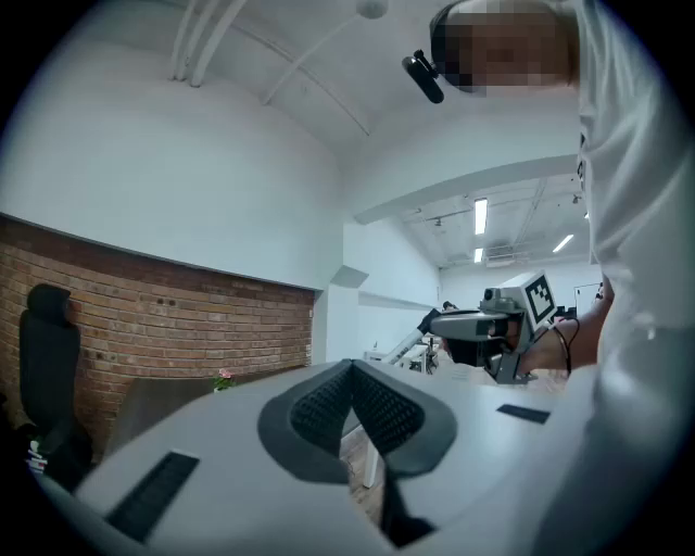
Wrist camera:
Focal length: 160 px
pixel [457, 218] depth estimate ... 2.85 m
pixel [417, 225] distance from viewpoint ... 3.18 m
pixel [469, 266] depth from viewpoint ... 4.79 m
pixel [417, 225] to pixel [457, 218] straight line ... 0.84 m
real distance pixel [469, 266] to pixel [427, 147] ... 5.11 m
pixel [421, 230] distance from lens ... 3.39 m
